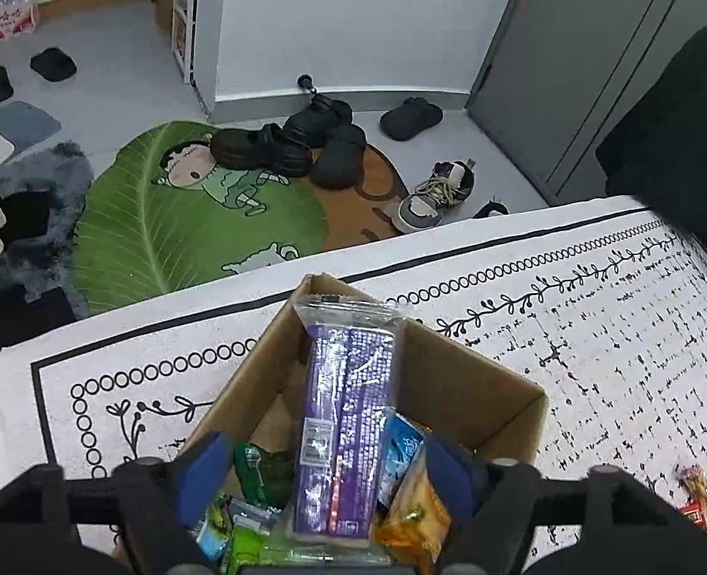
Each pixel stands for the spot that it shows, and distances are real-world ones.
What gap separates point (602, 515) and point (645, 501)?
0.01 meters

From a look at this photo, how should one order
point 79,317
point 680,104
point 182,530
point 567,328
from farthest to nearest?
point 79,317 > point 680,104 > point 567,328 > point 182,530

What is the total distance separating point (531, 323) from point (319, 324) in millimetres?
238

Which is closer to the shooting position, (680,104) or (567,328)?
(567,328)

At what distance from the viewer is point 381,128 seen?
4.434 feet

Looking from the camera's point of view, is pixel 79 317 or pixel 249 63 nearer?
pixel 79 317

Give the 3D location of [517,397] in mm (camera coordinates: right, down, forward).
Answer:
(92, 60, 243)

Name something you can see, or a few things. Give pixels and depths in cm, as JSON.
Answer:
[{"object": "patterned tablecloth", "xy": [615, 362], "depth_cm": 38.4}, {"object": "orange packet", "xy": [414, 522], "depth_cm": 21.0}, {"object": "long purple packet", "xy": [345, 412], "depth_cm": 21.3}, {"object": "green leaf mat", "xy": [157, 224], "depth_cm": 92.3}, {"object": "grey door", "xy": [615, 23], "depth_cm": 96.7}, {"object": "open cardboard box", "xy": [464, 387], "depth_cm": 26.0}]

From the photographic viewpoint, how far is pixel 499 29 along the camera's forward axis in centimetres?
132.7

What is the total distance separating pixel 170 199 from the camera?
975 millimetres

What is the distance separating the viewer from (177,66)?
4.422ft

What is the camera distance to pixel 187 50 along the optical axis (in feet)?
3.99

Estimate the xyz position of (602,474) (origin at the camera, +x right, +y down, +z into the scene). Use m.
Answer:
(0.056, 0.040, 0.086)

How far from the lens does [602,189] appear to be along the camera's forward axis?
45.88 inches

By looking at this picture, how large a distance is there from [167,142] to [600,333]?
107.4 cm

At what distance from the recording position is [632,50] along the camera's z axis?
953 mm

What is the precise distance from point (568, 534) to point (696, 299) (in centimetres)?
37.6

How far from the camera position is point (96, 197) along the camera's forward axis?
36.46 inches
